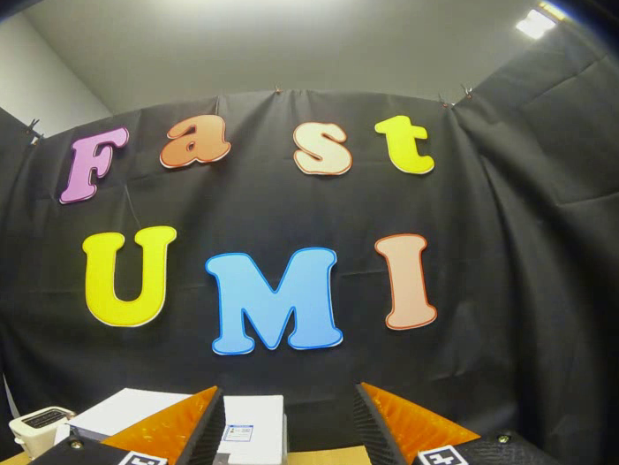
Prompt: Measure the spot at pixel <126, 395> to the spot at <256, 451>, straight line. Use inches. Just the number.
Response: 16.1

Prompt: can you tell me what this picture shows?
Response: a gripper with orange fingers points toward some white boxes in front of a black cloth backdrop with colorful letters spelling "fast umi".

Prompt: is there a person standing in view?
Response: no

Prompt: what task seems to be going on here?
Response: unclear, nothing is being gripped

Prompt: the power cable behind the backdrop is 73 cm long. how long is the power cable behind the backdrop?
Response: 73 cm

